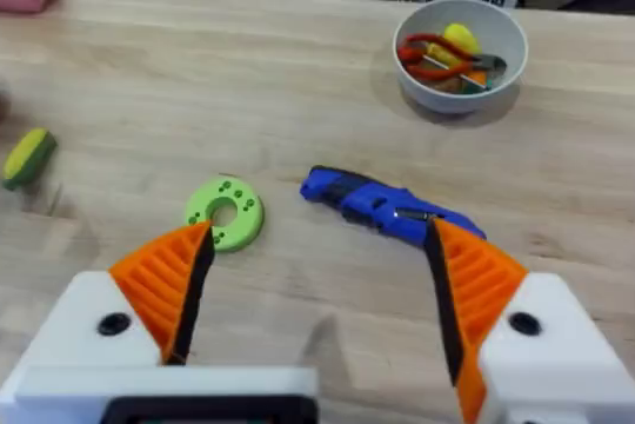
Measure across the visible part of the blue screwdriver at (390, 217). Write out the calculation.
True size ≈ 5.4 cm
Edges: (384, 235), (402, 189)
Size in the image = sqrt((402 - 384)^2 + (235 - 189)^2) = 49 px
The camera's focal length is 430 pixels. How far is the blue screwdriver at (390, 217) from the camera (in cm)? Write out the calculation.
Distance = focal length * true size / size in the image = 430 * 5.4 / 49 = 47.4 cm
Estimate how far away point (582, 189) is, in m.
0.487
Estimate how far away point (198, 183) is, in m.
0.537
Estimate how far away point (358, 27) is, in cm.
61.4
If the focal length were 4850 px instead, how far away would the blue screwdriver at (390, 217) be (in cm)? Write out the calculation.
Distance = focal length * true size / size in the image = 4850 * 5.4 / 49 = 534.5 cm
